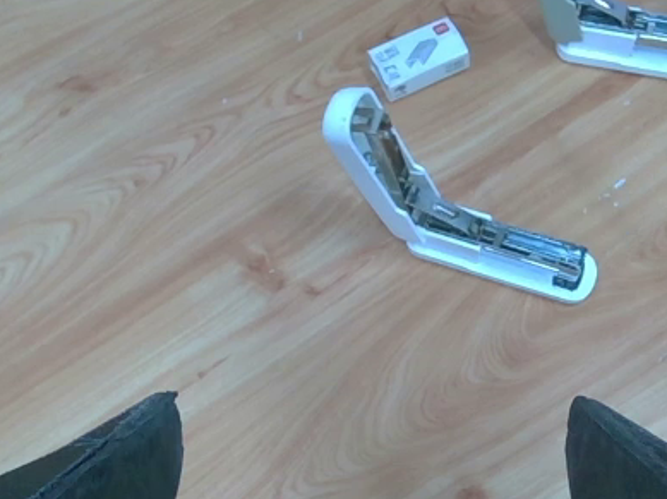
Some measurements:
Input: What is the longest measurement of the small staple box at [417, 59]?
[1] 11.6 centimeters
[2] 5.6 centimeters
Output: [2] 5.6 centimeters
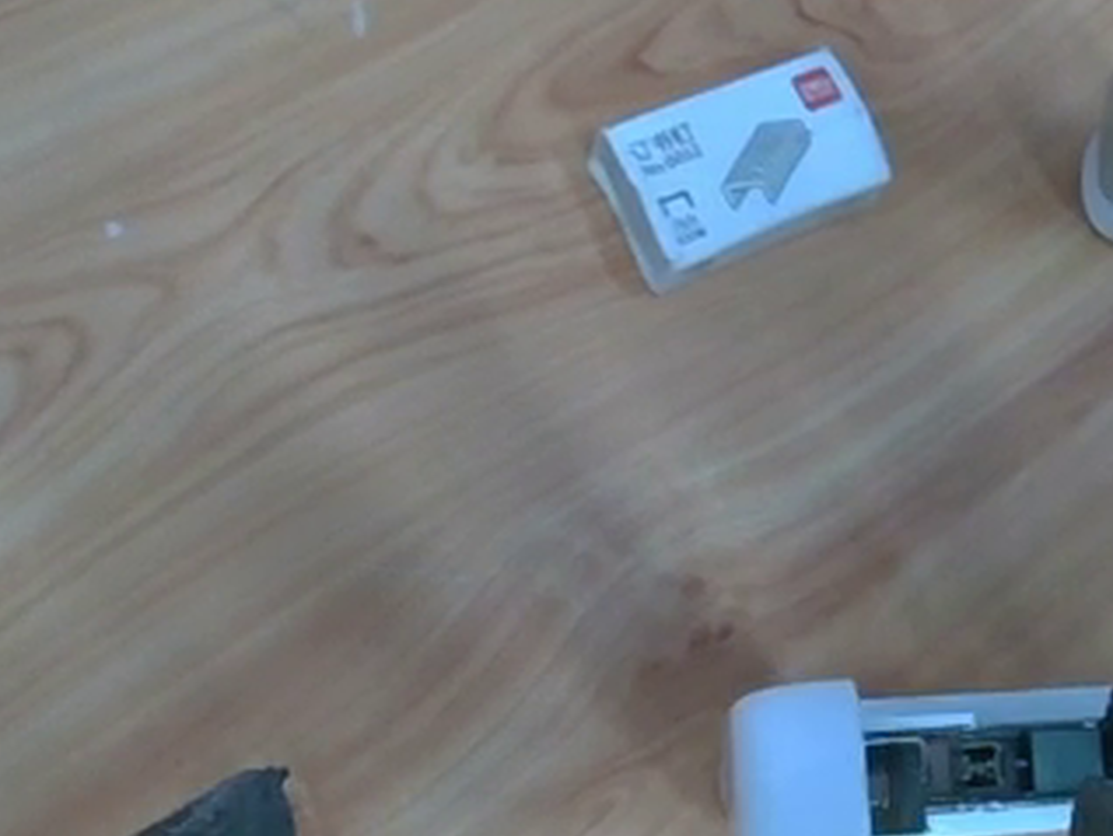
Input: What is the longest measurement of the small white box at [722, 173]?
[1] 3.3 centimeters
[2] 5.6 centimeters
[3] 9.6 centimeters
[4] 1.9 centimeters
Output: [2] 5.6 centimeters
